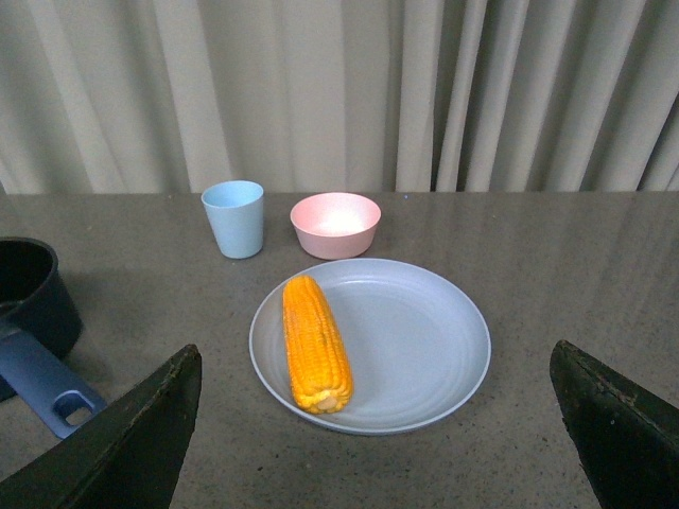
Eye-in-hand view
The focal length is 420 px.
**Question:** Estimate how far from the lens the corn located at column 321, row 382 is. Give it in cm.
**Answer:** Looks like 33.1 cm.

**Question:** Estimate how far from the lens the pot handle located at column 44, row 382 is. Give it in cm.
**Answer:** Looks like 27.3 cm.

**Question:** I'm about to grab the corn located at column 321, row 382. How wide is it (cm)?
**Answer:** The corn located at column 321, row 382: about 4.8 cm.

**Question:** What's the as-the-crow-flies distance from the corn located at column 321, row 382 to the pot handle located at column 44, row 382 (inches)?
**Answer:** ~7.4 in

